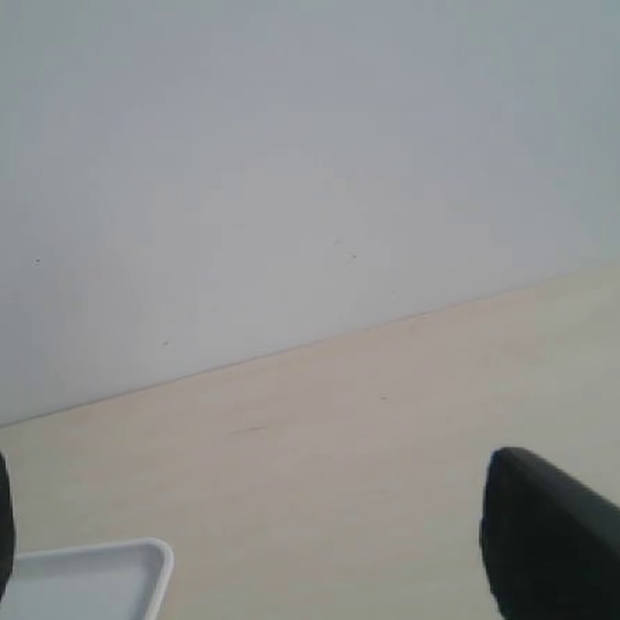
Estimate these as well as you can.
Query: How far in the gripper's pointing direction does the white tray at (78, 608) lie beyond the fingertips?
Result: Approximately 0.254 m.
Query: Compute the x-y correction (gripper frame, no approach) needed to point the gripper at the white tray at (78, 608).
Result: Left by 0.104 m; down by 0.266 m.
